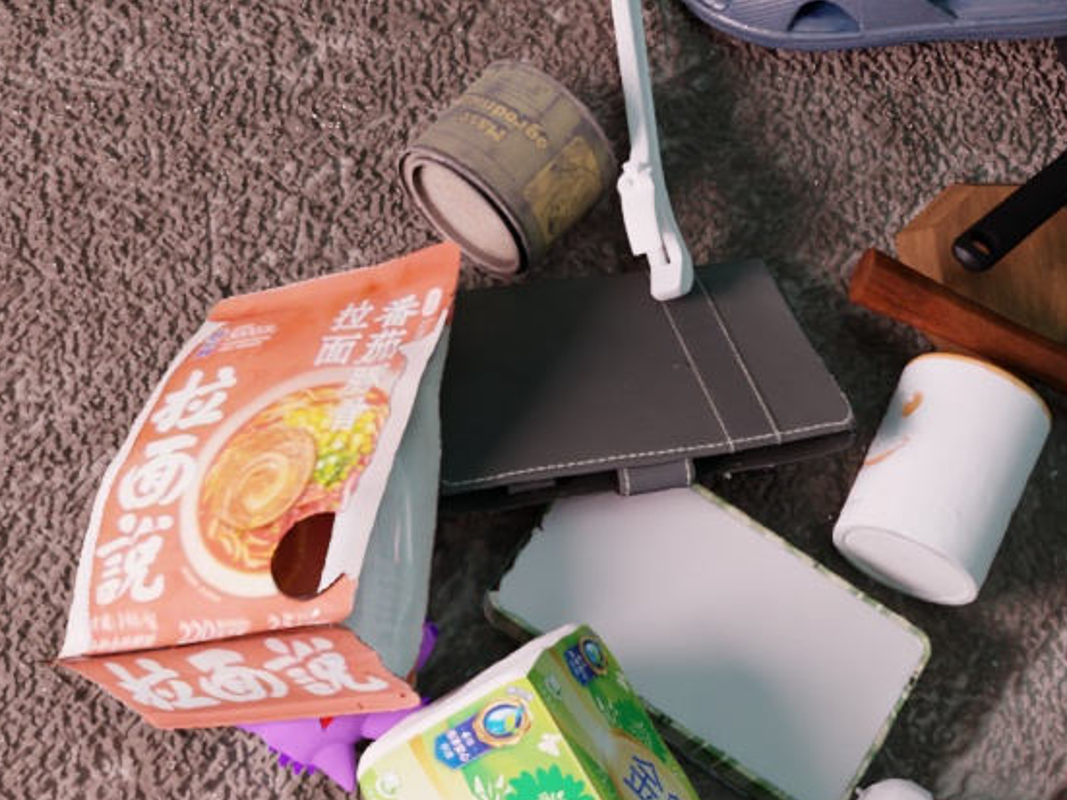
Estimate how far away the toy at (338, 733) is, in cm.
83.5
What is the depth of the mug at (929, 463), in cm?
91.9
